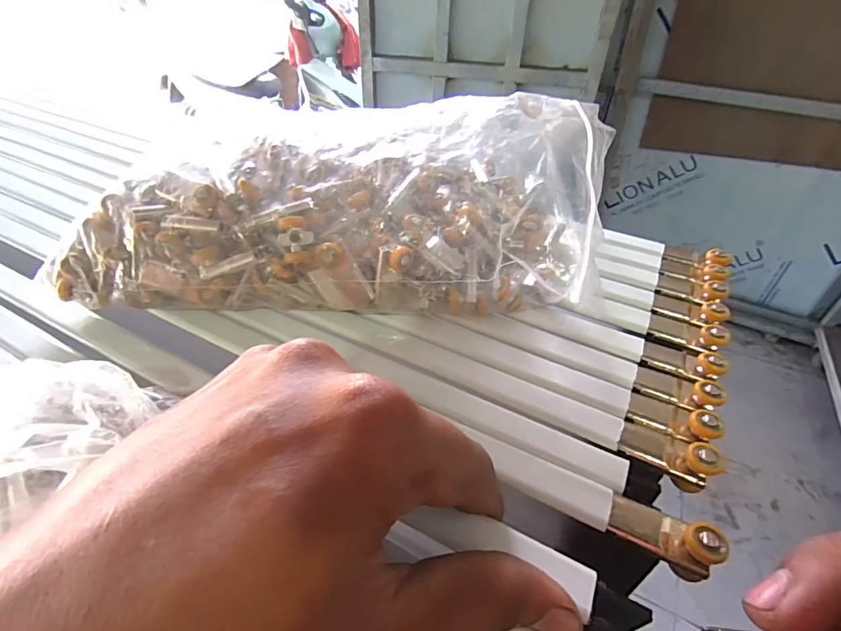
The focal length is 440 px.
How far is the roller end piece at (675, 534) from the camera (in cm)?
14.7
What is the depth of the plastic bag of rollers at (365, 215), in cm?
22.0
